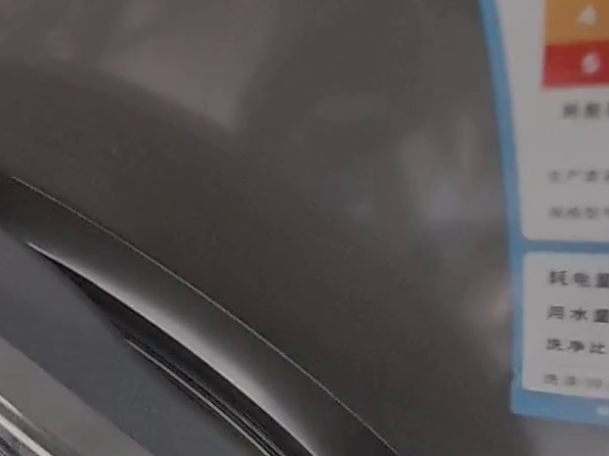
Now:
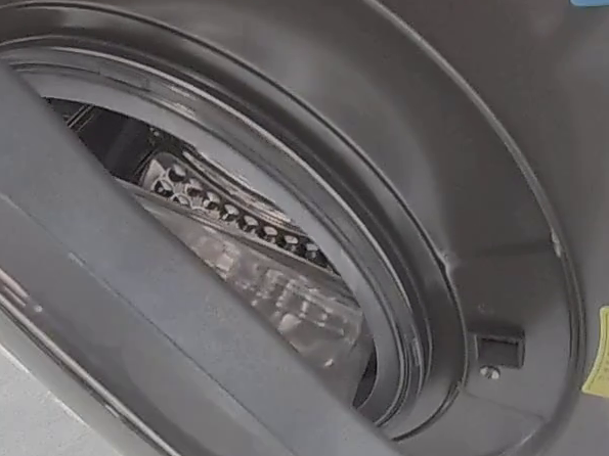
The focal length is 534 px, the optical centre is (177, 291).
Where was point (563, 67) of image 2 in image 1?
[493, 452]
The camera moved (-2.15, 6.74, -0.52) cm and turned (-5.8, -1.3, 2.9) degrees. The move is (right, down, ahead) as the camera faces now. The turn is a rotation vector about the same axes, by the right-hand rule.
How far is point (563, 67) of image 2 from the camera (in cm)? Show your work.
In image 1: (493, 452)
Lens distortion: too large to triangulate
Depth by eye ≈ 9.6 cm
